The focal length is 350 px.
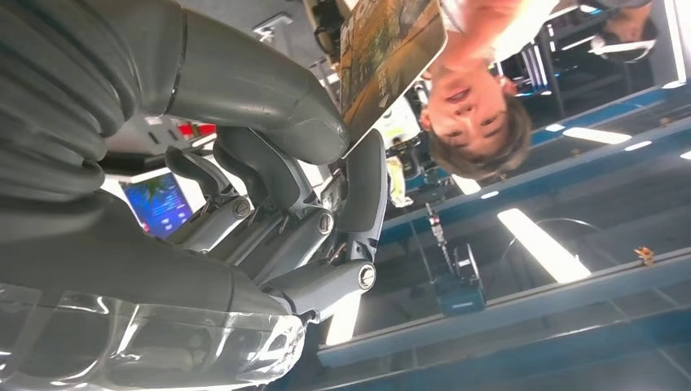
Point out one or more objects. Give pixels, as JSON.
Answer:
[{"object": "card", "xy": [392, 49]}]

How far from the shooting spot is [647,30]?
1812 millimetres

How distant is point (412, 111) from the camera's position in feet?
6.619
